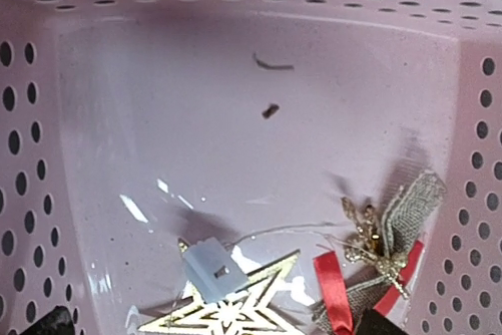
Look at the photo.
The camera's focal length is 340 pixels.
Query: In a coordinate system for this image where y increases upward, would the red bow located at (327,265) get a higher y value than the star located at (221,322)?
(A) yes (B) no
Result: (A) yes
Query: If I stand where the camera is, which way do I move my hand to go from the red bow located at (327,265) to the star located at (221,322), left or right?
(A) left (B) right
Result: (A) left
Query: To centre the pink basket located at (81,92) in the next shot, should the wrist yaw right or left?
(A) left (B) right
Result: (A) left
Query: To get the red bow located at (327,265) out of the picture by the longest sideways route, do I slide it right or left?
(A) right (B) left
Result: (B) left
Query: Tearing strips off a print of this image starting at its bottom, which of the star located at (221,322) or the red bow located at (327,265) is torn away first?
(A) the star (B) the red bow
Result: (A) the star
